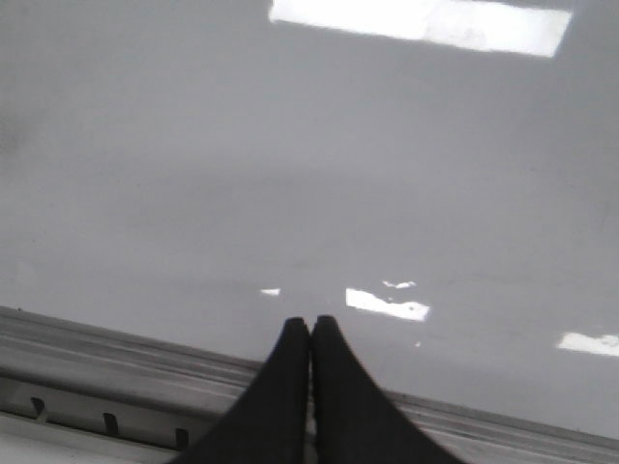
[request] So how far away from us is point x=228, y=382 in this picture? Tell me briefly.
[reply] Looks like 0.149 m.
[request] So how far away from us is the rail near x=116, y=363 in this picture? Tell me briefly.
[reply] Looks like 0.149 m.
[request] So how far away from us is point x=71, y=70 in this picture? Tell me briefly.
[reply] Looks like 0.161 m.
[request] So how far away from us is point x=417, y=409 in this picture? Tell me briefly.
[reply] Looks like 0.149 m.
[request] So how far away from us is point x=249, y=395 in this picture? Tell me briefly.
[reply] Looks like 0.082 m.
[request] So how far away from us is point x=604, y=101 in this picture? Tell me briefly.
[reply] Looks like 0.157 m.
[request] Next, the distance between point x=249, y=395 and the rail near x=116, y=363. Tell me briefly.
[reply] Straight line: 0.085 m.
